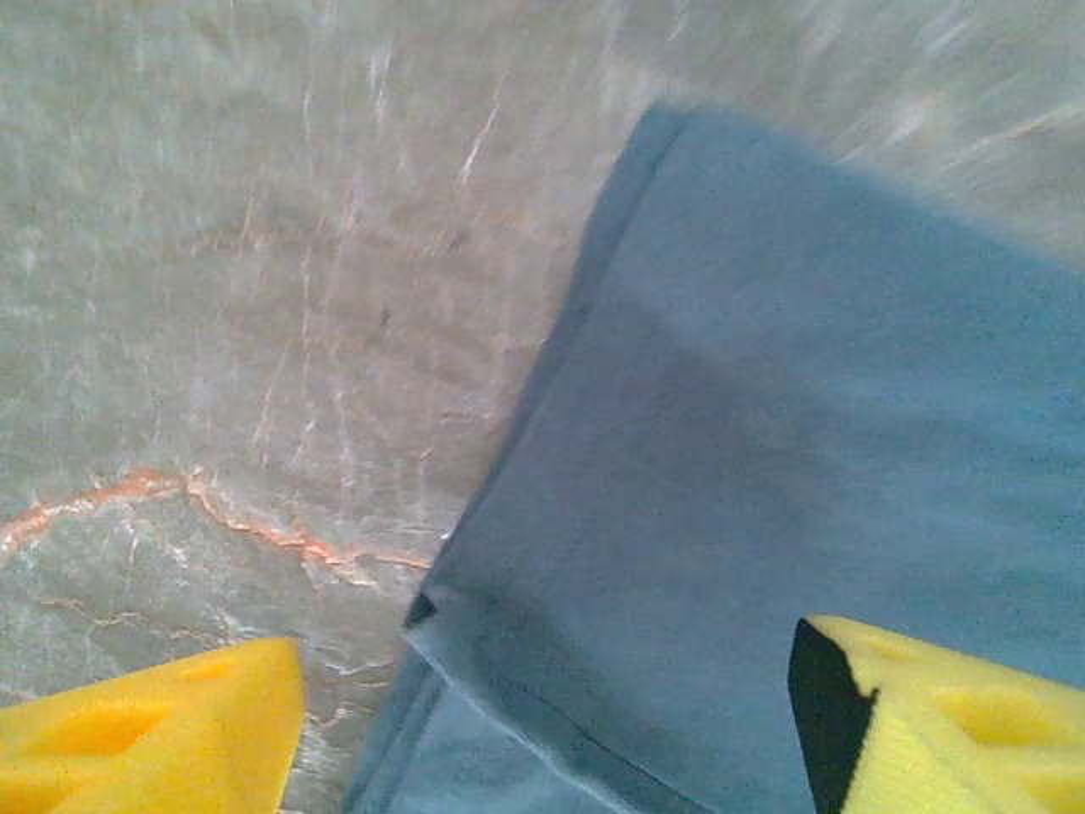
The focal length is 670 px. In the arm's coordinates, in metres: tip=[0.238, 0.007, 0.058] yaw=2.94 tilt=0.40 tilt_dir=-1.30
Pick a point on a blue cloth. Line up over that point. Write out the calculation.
Blue cloth: at (801, 406)
Spot straight below the gripper: (587, 552)
Offset right in the picture ~ 0.041 m
Offset up in the picture ~ 0.031 m
Picture right, in the arm's axes = (cos(yaw), sin(yaw)) = (cos(2.94), sin(2.94)) = (-0.980, 0.200)
Picture up, in the arm's axes = (-sin(yaw), cos(yaw)) = (-0.200, -0.980)
Move = offset right * picture right + offset up * picture up = 0.041 * (-0.980, 0.200) + 0.031 * (-0.200, -0.980) = (-0.046, -0.022) m
Goal = tip + move = (0.238, 0.007) + (-0.046, -0.022) = (0.192, -0.015) m
Distance to move = sqrt((-0.046)**2 + (-0.022)**2) = 0.051 m
Lined up already (within 0.02 m)? 0.051 >= 0.02, so no
